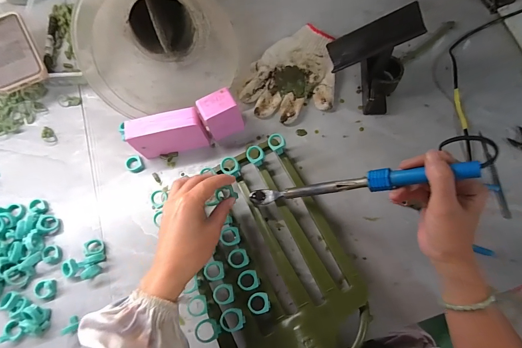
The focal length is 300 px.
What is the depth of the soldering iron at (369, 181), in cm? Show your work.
Opposite edges: (249, 198), (482, 166)
Physical span parallel to the image plane ~ 29.0 cm
Apparent span = sqrt((482 - 249)**2 + (198 - 166)**2) = 235 px
Distance from the camera = focal length * physical span / apparent span = 300 * 29.0 / 235 = 37.0 cm
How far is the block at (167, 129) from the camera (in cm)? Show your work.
Opposite edges: (126, 141), (204, 125)
Physical span parallel to the image plane ~ 12.2 cm
Apparent span = sqrt((204 - 126)**2 + (141 - 125)**2) = 80 px
Distance from the camera = focal length * physical span / apparent span = 300 * 12.2 / 80 = 45.8 cm
